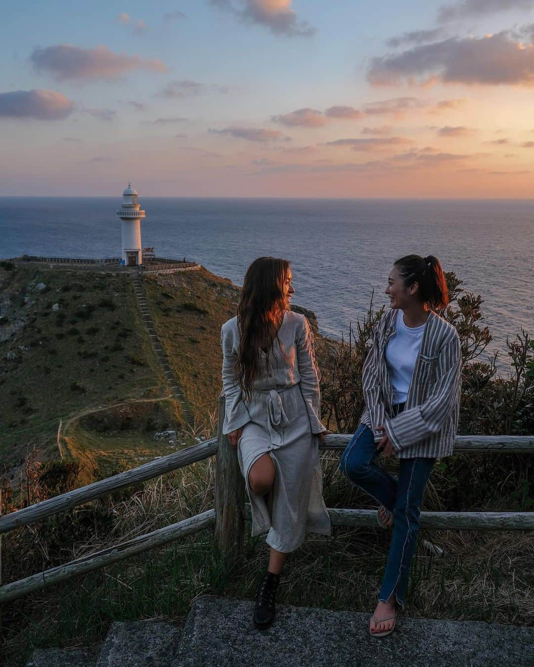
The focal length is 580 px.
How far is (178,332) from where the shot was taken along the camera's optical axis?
163 ft

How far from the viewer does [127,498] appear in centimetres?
590

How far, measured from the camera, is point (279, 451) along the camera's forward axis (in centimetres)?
332

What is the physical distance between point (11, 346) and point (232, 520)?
4855 centimetres

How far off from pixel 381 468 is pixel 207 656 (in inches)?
52.6

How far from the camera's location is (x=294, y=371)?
134 inches

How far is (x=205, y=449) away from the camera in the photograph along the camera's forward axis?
3678 mm

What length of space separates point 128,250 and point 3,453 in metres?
34.6

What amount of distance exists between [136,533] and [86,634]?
114cm

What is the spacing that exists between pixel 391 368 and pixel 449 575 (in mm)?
1355

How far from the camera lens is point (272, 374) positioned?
3.35 metres

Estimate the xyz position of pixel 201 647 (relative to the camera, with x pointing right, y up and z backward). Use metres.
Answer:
(-0.33, -1.58, -2.92)

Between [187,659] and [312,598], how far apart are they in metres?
0.87

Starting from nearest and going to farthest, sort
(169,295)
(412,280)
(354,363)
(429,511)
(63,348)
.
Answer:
1. (412,280)
2. (429,511)
3. (354,363)
4. (63,348)
5. (169,295)

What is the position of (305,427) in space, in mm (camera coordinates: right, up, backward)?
(225, -544, -3369)

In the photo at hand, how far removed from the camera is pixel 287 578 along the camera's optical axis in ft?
11.7

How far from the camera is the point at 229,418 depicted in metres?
3.43

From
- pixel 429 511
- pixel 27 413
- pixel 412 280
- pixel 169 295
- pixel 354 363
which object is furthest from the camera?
pixel 169 295

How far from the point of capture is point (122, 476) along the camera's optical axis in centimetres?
376

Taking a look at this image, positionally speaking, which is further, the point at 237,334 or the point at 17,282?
the point at 17,282

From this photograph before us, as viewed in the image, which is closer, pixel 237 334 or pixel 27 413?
pixel 237 334

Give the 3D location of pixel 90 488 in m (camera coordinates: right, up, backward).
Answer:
(-1.15, -1.00, -3.77)

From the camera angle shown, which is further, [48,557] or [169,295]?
[169,295]
